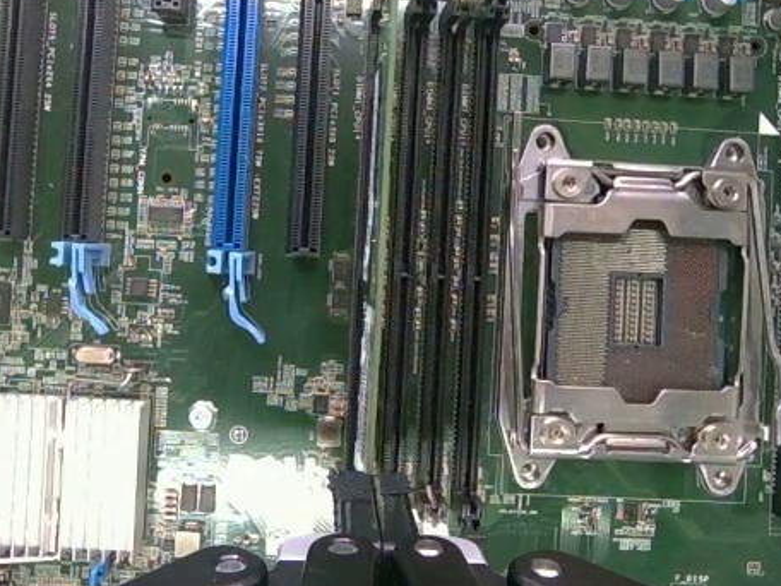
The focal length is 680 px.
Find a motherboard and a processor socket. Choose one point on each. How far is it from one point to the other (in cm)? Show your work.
Motherboard: pixel (257, 158), depth ≈ 19.4 cm
Processor socket: pixel (634, 362), depth ≈ 19.2 cm
Offset across the image ≈ 12.3 cm
Depth offset = 19.4 - 19.2 = 0.2 cm
Total distance = √(offset across the image² + depth offset²) = √(12.3² + 0.2²) = 12.3 cm
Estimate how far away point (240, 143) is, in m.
0.189
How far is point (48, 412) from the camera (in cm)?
18.3
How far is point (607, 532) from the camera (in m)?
0.194
